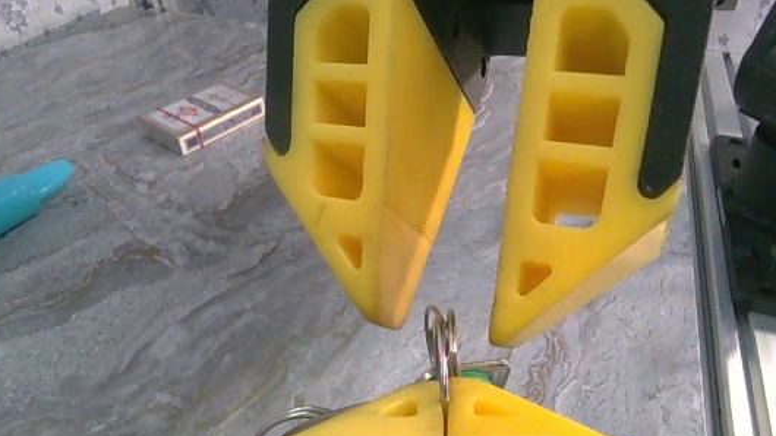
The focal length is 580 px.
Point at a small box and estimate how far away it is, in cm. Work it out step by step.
Position in the image: (186, 125)
Endpoints: (153, 139), (251, 96)
Size in pixels = sqrt((251 - 153)**2 + (139 - 96)**2) = 107 px
Physical size ~ 8.9 cm
Distance = focal length * physical size / size in pixels = 580 * 8.9 / 107 = 48.2 cm
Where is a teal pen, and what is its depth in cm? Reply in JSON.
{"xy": [10, 201], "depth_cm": 38.3}
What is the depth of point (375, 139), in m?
0.10
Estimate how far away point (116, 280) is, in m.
0.36
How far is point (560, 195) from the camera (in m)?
0.10
